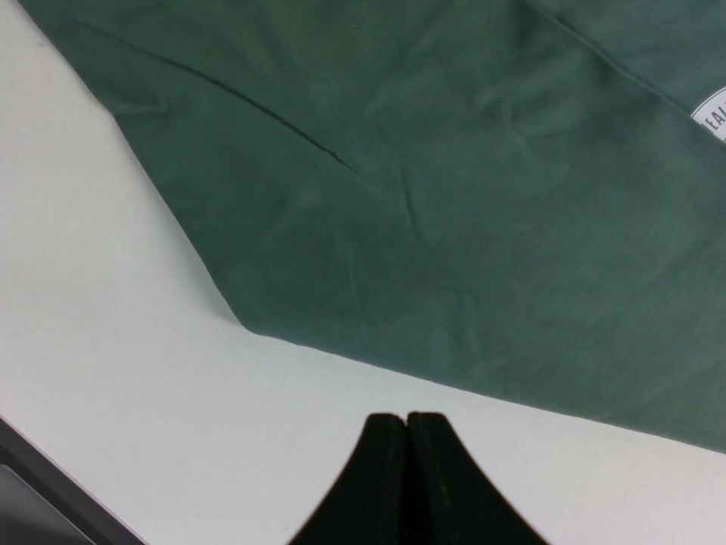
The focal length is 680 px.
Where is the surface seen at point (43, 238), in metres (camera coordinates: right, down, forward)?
(-0.151, -0.016, 0.331)

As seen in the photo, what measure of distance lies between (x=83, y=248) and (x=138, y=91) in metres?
0.08

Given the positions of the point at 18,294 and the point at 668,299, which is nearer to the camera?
the point at 668,299

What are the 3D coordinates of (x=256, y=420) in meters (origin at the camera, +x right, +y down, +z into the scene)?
(-0.047, 0.066, 0.307)

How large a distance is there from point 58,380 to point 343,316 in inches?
5.46

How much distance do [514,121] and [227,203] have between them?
133 mm

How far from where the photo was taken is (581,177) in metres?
0.29

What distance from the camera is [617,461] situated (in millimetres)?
280

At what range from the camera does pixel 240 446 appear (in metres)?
0.31

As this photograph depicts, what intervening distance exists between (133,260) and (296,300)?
8.0 cm

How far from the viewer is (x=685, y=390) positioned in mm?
277

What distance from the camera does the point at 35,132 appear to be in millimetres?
336

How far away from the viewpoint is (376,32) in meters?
0.31

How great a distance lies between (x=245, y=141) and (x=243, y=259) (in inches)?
2.10

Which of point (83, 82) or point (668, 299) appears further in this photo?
point (83, 82)

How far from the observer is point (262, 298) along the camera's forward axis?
31.0 centimetres

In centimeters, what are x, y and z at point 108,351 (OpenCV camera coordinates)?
(-11.8, 3.7, 32.2)

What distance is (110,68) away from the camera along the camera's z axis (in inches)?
12.96

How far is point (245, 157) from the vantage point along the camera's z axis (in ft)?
1.03

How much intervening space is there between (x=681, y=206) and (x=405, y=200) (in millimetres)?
116
